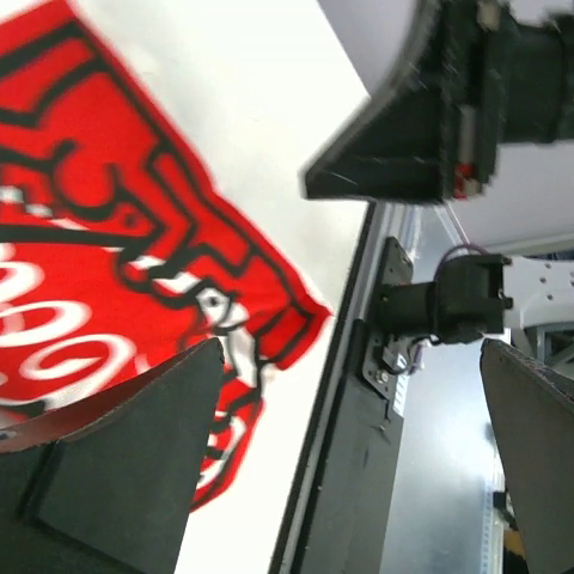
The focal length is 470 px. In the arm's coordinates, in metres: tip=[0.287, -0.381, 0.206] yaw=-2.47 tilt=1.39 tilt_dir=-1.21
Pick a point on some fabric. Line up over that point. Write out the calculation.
Fabric: pixel (111, 260)
Spot straight below the gripper: (88, 380)
Error right in the image ~ -0.004 m
Error up in the image ~ 0.058 m
Image right, in the arm's axes = (cos(yaw), sin(yaw)) = (cos(-2.47), sin(-2.47)) = (-0.783, -0.622)
Image up, in the arm's axes = (-sin(yaw), cos(yaw)) = (0.622, -0.783)
Move = error right * image right + error up * image up = -0.004 * (-0.783, -0.622) + 0.058 * (0.622, -0.783) = (0.039, -0.043) m
Target = tip + move = (0.287, -0.381) + (0.039, -0.043) = (0.326, -0.424) m
Distance to move = sqrt(0.039**2 + (-0.043)**2) = 0.058 m
Lined up to begin with (within 0.02 m)? 0.058 >= 0.02, so no
